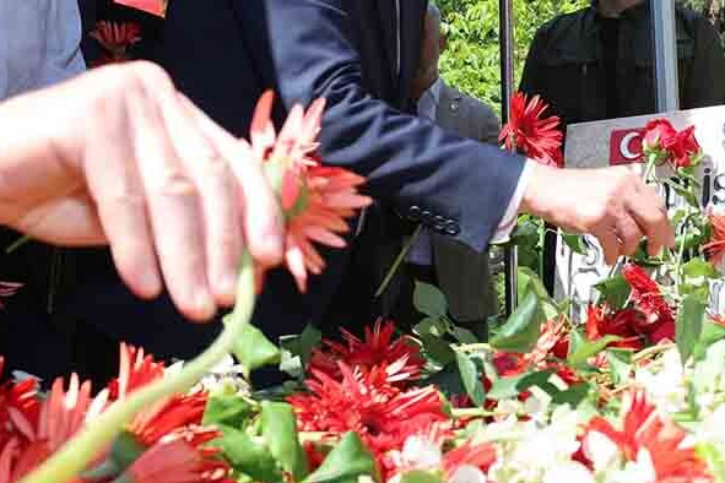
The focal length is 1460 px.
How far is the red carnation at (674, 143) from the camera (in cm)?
225.8
